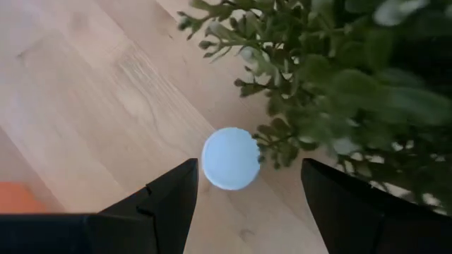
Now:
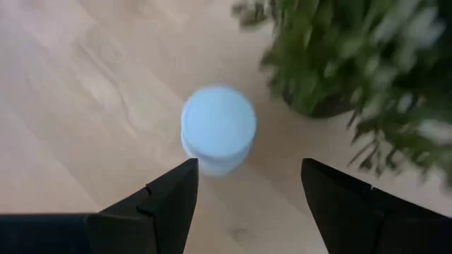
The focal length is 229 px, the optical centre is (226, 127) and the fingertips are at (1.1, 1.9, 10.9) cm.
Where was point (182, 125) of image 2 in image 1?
[203, 153]
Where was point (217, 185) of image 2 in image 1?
[230, 195]
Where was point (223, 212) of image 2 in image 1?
[233, 216]
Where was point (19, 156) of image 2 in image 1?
[71, 159]
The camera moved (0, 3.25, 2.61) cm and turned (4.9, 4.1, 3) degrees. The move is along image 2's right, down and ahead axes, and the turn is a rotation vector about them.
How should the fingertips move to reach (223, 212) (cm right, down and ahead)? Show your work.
In image 1: (233, 216)
Lens distortion: small
Without the rotation = (233, 216) rotated by (-4.9, -4.1, -3) degrees = (222, 239)
Disparity in y = 239 - 212 = 27 px
Pixels from centre = 239 - 127 = 112 px
Depth = (focal length * move down - pixels from centre * move ahead) / disparity = (229 * 3.25 - 112 * 2.61) / 27 = (744.25 - 292.32) / 27 = 451.93 / 27 = 16.7 cm
Right of the camera = (x - centre x) * depth / focal length = (223 - 226) * 16.7 / 229 = -0.2 cm
Down from the camera = (y - centre y) * depth / focal length = (212 - 127) * 16.7 / 229 = 6.2 cm
Offset = (right, down, depth) - fingertips = (-0.2, 6.2, 16.7) - (1.1, 1.9, 10.9) = (-1.3, 4.3, 5.8) cm
Is that point where the fingertips would close? no
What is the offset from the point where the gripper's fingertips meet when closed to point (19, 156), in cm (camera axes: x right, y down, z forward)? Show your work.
In image 1: (71, 159)
Lens distortion: small
Without the rotation = (71, 159) rotated by (-4.9, -4.1, -3) degrees = (45, 191)
Disparity in y = 191 - 156 = 35 px
Pixels from centre = 191 - 127 = 64 px
Depth = (focal length * move down - pixels from centre * move ahead) / disparity = (229 * 3.25 - 64 * 2.61) / 35 = (744.25 - 167.04) / 35 = 577.21 / 35 = 16.5 cm
Right of the camera ~ -15.1 cm
Down from the camera ~ 2.1 cm
Offset = (right, down, depth) - fingertips = (-15.1, 2.1, 16.5) - (1.1, 1.9, 10.9) = (-16.2, 0.2, 5.6) cm
Is that point where the fingertips would close? no
